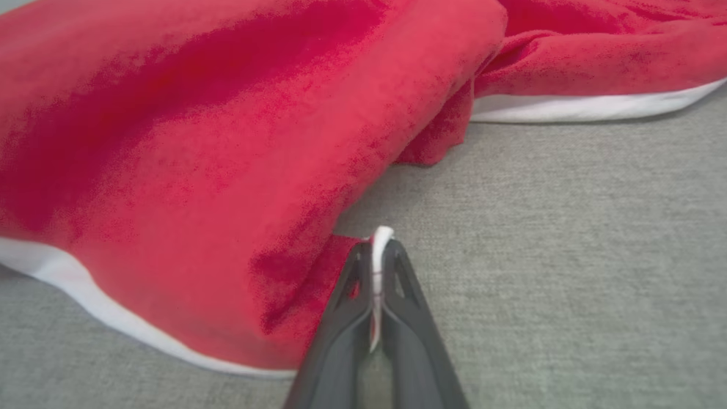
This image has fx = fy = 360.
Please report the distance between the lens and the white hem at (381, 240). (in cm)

9.5 centimeters

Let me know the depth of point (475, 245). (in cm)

10.3 centimeters

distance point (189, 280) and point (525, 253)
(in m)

0.091 meters

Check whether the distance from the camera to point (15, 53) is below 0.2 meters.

yes

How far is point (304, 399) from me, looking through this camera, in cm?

5.8 centimeters

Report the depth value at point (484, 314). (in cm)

8.8 centimeters

